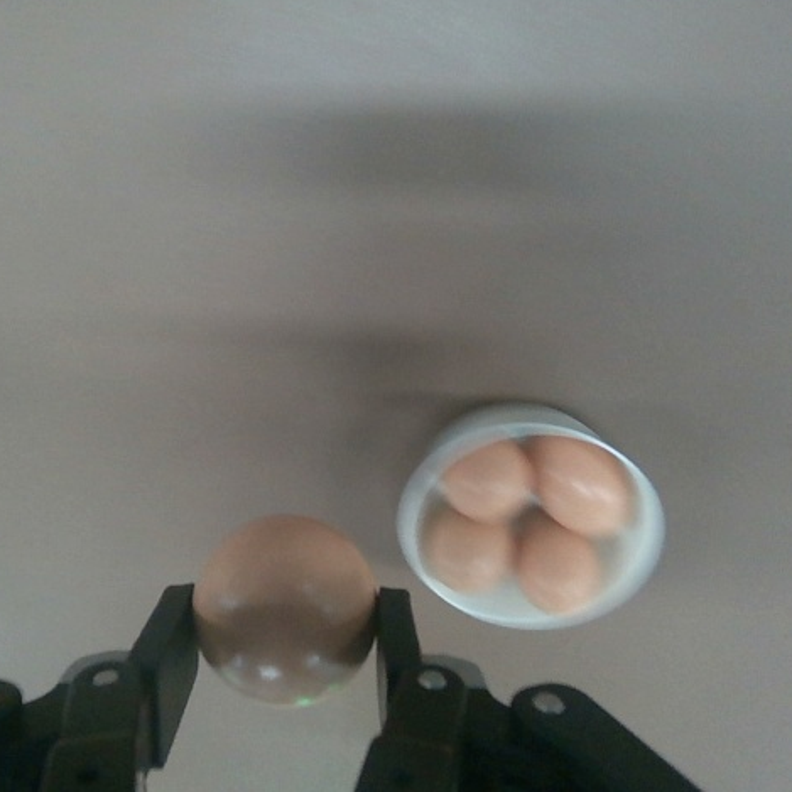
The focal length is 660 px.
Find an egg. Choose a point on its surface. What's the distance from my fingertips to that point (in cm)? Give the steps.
Where the fingertips would meet: pixel (290, 627), depth ~ 16.4 cm
Egg: pixel (286, 608), depth ~ 13.7 cm
Ahead = object depth - fingertip depth = 13.7 - 16.4 = -2.7 cm
Right of the fingertips ~ 0.1 cm
Down from the fingertips ~ -1.4 cm
Total distance = sqrt(ahead**2 + right**2 + down**2) = sqrt((-2.7)**2 + 0.1**2 + (-1.4)**2) = 3.0 cm
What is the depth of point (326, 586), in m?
0.140
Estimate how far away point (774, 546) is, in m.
0.355
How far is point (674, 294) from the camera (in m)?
0.305
